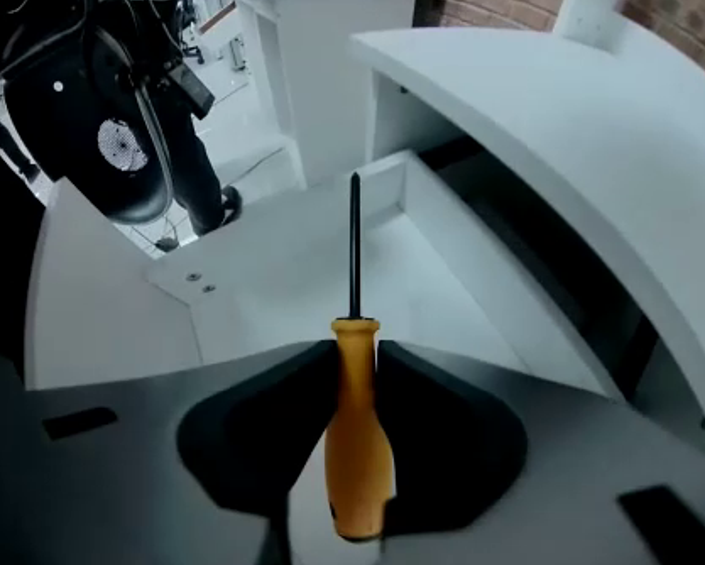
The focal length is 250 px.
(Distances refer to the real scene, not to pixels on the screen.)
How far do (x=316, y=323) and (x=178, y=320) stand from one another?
5.72 inches

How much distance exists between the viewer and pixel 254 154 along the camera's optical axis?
114.2 cm

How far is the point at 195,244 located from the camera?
0.214m

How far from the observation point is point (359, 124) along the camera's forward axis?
856 mm

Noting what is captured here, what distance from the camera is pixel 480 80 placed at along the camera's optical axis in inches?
4.71

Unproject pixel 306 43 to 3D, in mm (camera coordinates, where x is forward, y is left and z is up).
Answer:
(496, 134, 639)

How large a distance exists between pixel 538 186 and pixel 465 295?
0.189 metres

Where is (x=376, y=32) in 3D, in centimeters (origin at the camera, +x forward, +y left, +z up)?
(14.7, -1.9, 20.4)

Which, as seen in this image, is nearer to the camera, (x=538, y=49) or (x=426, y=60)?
(x=426, y=60)

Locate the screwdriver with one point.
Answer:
(357, 457)

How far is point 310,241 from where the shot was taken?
28.7 cm

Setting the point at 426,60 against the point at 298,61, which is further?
the point at 298,61

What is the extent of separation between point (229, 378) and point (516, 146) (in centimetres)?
15.0

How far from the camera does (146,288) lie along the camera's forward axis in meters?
0.209

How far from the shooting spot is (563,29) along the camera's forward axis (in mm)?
184

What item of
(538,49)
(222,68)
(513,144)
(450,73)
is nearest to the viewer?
(513,144)

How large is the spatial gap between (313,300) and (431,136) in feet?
0.786

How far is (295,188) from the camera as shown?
1063mm
